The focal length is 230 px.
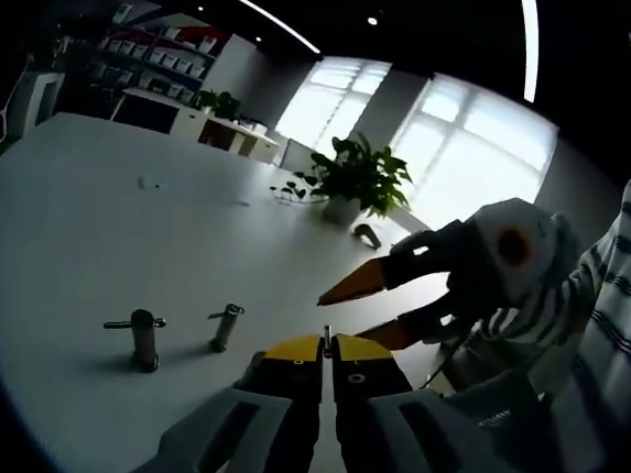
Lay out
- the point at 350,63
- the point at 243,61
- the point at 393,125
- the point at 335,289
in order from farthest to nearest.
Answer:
1. the point at 243,61
2. the point at 350,63
3. the point at 393,125
4. the point at 335,289

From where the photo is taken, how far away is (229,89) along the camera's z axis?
13.893 feet

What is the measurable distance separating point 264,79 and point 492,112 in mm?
4812

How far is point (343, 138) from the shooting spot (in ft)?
10.211

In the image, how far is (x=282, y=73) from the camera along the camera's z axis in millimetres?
4162

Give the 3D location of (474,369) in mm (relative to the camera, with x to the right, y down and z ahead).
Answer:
(901, 770, 944)

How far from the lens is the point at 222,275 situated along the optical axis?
0.320 meters

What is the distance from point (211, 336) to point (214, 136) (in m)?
3.811

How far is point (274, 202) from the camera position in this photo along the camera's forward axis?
734 mm

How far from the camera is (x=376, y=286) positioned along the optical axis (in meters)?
0.149

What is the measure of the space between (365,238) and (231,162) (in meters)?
0.655

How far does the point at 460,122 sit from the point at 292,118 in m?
2.848

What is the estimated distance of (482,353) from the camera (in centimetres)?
105.7

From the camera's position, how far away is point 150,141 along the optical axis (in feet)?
2.025

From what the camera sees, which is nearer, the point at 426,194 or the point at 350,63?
the point at 426,194

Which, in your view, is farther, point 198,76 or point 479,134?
point 198,76

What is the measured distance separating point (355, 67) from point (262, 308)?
4029 millimetres

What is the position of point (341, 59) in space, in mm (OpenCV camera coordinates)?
(433, -3095, 3201)

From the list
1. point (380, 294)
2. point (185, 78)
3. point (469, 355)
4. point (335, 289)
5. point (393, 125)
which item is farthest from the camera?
point (185, 78)

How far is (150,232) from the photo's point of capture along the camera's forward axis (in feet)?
0.973

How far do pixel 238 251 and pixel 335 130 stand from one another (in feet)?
10.735

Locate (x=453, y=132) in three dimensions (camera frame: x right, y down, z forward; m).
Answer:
(1.538, -1.171, 2.094)

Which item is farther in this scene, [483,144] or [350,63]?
[350,63]
